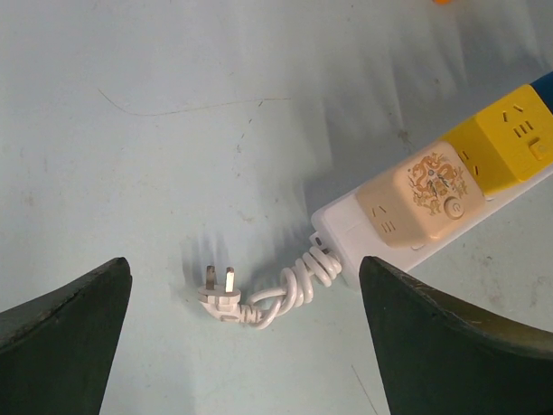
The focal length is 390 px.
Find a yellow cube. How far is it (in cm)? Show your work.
Location: (510, 140)
Edge pixels: (485, 109), (531, 176)
Size in the image = √((531 − 485)² + (176 − 109)²) = 81 px
Real size ≈ 5.7 cm
Distance = focal length × real size / size in the image = 390 × 5.7 / 81 = 27.4 cm
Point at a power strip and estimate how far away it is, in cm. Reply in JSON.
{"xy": [345, 235], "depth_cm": 30.6}
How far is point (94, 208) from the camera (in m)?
0.310
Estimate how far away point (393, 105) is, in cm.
36.7
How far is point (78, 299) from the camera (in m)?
0.102
